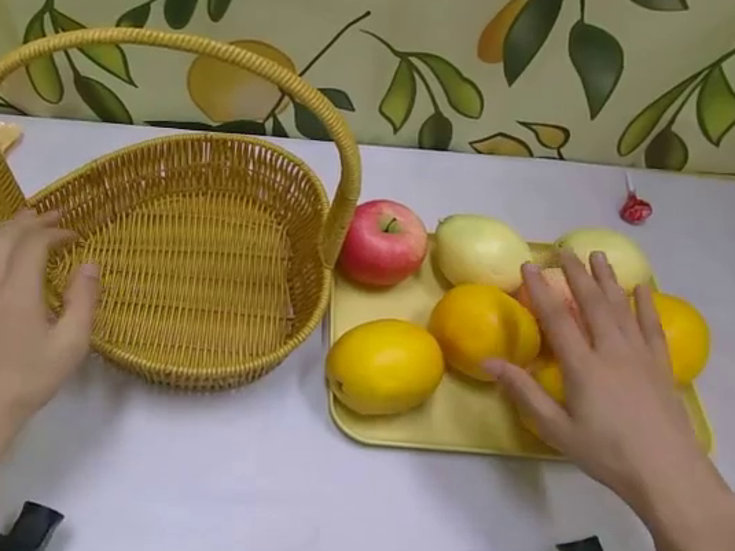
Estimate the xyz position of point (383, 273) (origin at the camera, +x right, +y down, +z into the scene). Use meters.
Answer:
(0.013, -0.003, 0.558)

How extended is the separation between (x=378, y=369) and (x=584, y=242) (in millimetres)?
233

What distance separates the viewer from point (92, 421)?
47.4 cm

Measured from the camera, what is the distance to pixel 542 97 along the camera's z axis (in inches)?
25.44

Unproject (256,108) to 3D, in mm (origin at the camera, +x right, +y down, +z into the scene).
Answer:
(-116, -196, 649)

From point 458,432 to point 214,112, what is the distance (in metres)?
0.41

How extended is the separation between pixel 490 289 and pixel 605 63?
10.79 inches

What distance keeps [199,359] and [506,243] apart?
280 mm

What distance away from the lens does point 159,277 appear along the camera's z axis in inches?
21.63

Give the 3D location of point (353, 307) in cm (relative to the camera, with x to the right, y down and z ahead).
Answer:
(-1.4, 3.1, 57.8)

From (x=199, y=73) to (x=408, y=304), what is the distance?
324 mm

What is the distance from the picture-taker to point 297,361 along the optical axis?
0.54 metres

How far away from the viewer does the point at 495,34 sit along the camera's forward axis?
1.856 ft

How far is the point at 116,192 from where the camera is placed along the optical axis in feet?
1.81

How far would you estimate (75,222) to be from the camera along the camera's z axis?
1.758ft

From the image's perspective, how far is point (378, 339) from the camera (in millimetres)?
492

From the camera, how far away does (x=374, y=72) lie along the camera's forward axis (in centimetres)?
60.3
